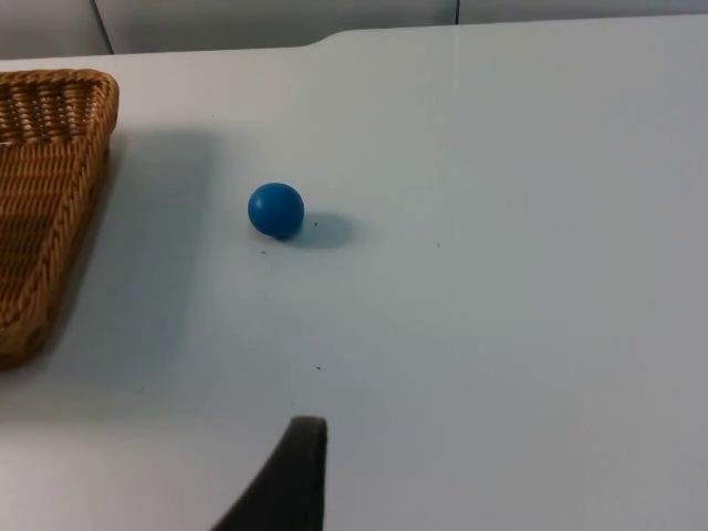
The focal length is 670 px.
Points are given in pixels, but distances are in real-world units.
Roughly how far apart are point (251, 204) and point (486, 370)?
21.4cm

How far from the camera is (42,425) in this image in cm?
43.0

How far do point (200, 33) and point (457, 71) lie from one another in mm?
311

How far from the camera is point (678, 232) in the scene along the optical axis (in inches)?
20.24

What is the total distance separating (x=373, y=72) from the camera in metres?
0.689

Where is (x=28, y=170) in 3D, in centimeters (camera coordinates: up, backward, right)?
(9.9, -59.0, -28.1)

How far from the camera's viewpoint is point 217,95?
0.675m

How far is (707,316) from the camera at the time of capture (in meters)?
0.459

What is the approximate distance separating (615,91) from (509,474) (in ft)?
1.374

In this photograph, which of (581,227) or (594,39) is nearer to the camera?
(581,227)

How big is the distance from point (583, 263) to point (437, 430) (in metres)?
0.179

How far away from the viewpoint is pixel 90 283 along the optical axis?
51.0cm

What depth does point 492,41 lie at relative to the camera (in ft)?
2.356

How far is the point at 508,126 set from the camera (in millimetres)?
616

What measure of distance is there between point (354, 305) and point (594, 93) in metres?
0.341

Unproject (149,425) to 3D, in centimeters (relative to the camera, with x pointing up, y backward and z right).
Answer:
(-8.8, -42.6, -12.7)

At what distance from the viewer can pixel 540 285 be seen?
0.486 meters

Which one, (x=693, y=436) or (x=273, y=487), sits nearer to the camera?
(x=273, y=487)

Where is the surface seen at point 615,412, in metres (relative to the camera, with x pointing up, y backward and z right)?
(-0.078, -0.415, 0.160)

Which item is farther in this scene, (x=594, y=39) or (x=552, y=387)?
(x=594, y=39)

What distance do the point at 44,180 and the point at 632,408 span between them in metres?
0.491

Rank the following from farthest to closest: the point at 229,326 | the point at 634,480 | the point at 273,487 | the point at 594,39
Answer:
the point at 594,39 → the point at 229,326 → the point at 634,480 → the point at 273,487

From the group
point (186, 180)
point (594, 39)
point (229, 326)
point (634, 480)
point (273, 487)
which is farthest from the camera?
point (594, 39)
